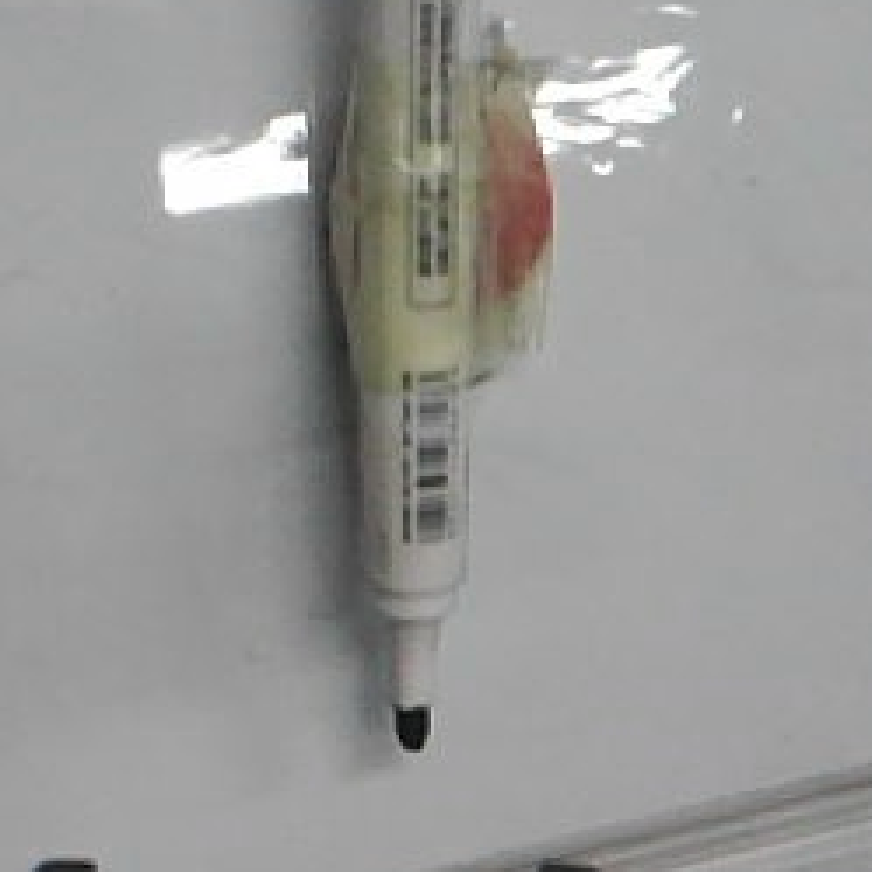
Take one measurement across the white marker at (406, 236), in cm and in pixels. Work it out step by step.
Real size ≈ 1.9 cm
Opposite edges: (333, 236), (481, 238)
Size in pixels = sqrt((481 - 333)^2 + (238 - 236)^2) = 148 px
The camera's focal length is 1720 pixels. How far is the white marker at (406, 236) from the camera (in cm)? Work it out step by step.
Distance from the camera = focal length * real size / size in pixels = 1720 * 1.9 / 148 = 22.1 cm
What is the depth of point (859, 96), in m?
0.24
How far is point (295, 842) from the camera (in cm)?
26.1
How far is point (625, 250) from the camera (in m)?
0.24
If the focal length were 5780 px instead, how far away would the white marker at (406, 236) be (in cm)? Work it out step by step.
Distance from the camera = focal length * real size / size in pixels = 5780 * 1.9 / 148 = 74.2 cm
